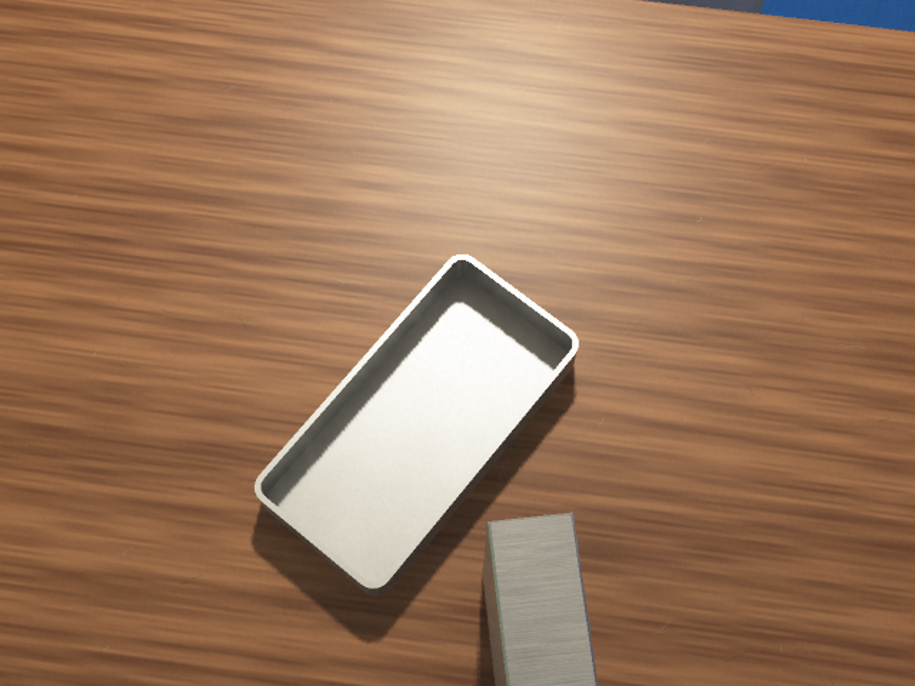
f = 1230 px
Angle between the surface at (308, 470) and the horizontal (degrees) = 0°
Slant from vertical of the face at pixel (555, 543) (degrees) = 90°
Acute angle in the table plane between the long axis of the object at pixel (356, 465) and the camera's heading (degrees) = 39°
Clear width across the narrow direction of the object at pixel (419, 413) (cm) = 5.5 centimetres
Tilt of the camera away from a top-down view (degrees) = 20°
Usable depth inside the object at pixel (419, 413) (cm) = 1.7 centimetres
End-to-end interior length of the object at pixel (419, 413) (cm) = 11.4 centimetres
